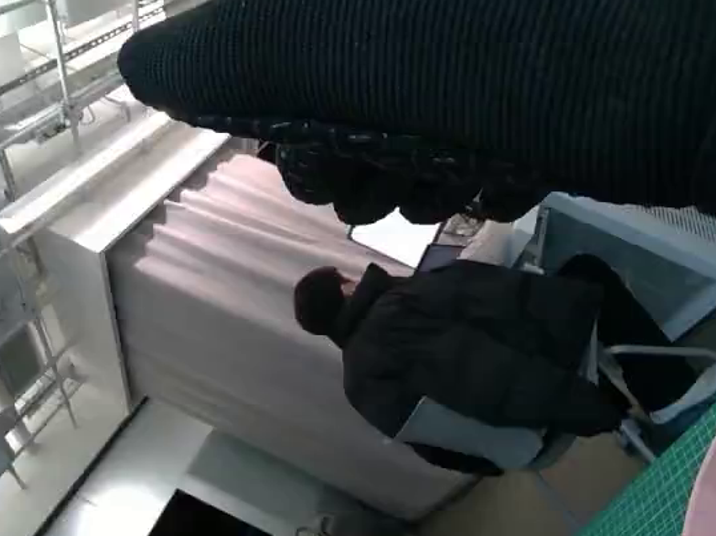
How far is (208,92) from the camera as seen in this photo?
86 mm

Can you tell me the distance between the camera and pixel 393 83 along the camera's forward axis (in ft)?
0.25

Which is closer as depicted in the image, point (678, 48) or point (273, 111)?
point (678, 48)

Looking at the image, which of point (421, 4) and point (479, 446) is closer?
point (421, 4)

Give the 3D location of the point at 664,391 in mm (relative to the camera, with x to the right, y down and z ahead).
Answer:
(737, 298, 1267)

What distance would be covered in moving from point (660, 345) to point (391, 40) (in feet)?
4.55

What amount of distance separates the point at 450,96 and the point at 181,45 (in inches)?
1.72

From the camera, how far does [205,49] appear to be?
83 millimetres

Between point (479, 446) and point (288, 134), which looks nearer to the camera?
point (288, 134)

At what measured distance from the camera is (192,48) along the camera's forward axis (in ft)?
0.28

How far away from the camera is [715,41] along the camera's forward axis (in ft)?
0.19

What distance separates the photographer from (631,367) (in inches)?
50.13

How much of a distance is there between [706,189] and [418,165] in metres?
0.04

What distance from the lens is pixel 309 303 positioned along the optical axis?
1.44m

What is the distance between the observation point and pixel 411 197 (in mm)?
126

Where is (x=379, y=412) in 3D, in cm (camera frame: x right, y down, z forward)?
(4.9, 32.0, 117.5)

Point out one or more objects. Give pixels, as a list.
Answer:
- dark coat [474, 357]
